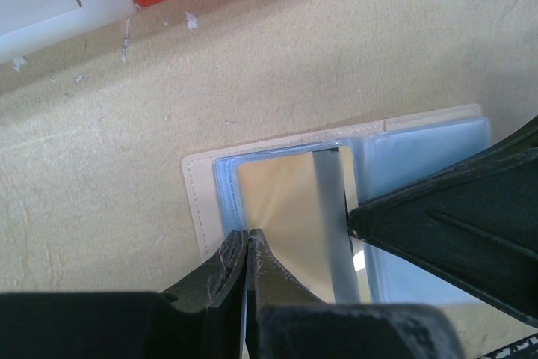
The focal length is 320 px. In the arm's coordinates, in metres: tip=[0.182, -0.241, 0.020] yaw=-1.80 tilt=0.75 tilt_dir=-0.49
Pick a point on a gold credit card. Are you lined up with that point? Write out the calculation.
Gold credit card: at (283, 202)
Where the gripper would land if lowered straight down: (243, 230)
Error right in the picture ≈ 0.019 m
Error up in the picture ≈ 0.014 m
Picture right, in the arm's axes = (cos(yaw), sin(yaw)) = (cos(-1.80), sin(-1.80)) = (-0.227, -0.974)
Picture up, in the arm's axes = (-sin(yaw), cos(yaw)) = (0.974, -0.227)
Move = error right * picture right + error up * picture up = 0.019 * (-0.227, -0.974) + 0.014 * (0.974, -0.227) = (0.009, -0.022) m
Goal = tip + move = (0.182, -0.241) + (0.009, -0.022) = (0.191, -0.263) m
Distance to move = sqrt(0.009^2 + (-0.022)^2) = 0.024 m
Lined up (within 0.02 m)? 0.024 >= 0.02, so no
